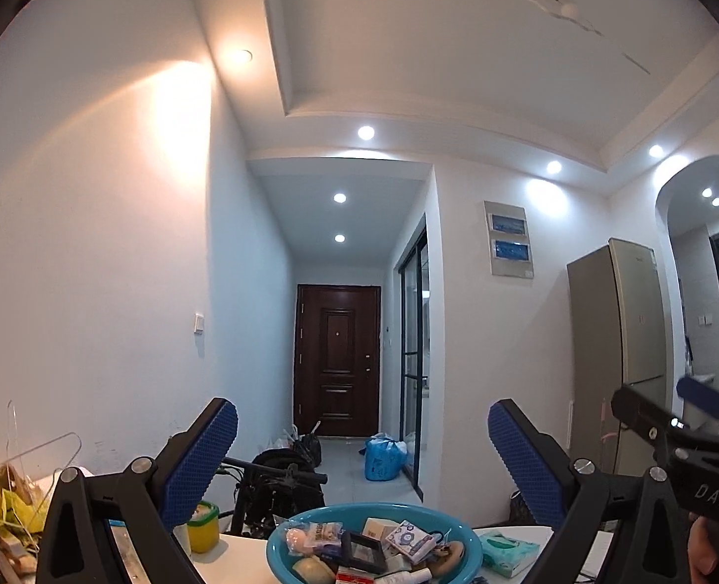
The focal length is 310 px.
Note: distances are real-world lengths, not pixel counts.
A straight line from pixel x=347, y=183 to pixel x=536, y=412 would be 2.11 meters long.
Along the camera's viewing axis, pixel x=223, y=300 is 1.65 meters out.
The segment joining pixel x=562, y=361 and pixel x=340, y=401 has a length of 3.07 meters.
